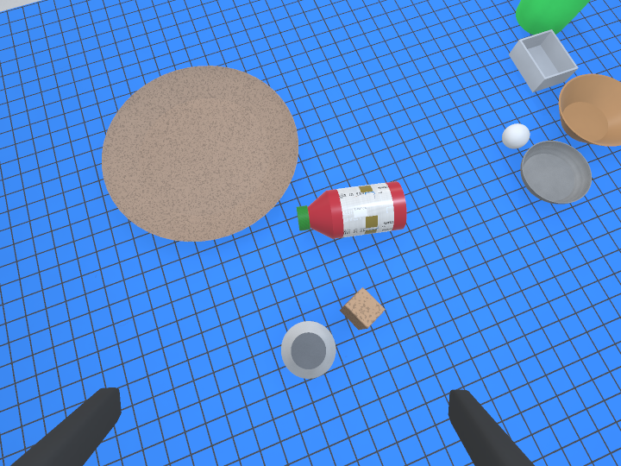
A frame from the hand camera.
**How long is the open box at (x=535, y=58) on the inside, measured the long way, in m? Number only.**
0.07

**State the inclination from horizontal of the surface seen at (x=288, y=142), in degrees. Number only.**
26

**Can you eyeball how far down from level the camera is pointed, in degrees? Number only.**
74

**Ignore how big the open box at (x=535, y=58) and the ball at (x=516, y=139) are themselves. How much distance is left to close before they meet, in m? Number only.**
0.08

